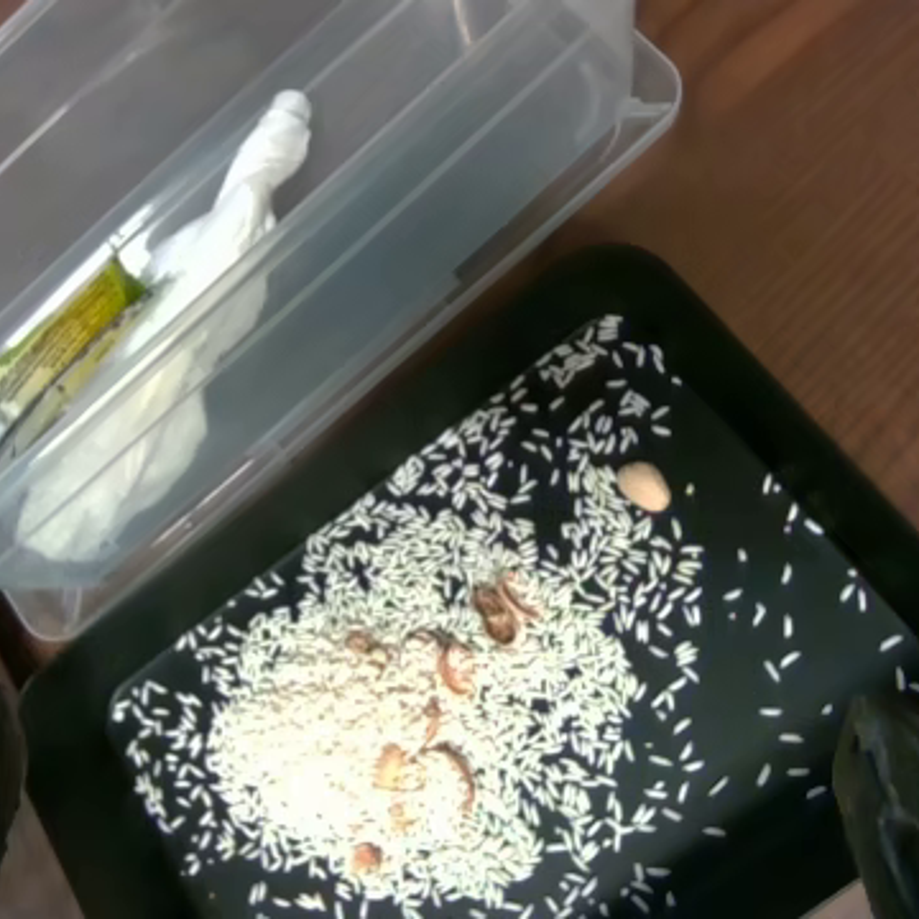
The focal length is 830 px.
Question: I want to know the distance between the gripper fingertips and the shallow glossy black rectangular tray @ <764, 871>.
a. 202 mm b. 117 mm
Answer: a

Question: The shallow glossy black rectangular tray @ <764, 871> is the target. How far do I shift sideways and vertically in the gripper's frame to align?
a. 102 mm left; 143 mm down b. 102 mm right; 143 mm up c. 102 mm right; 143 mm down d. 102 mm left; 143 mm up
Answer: c

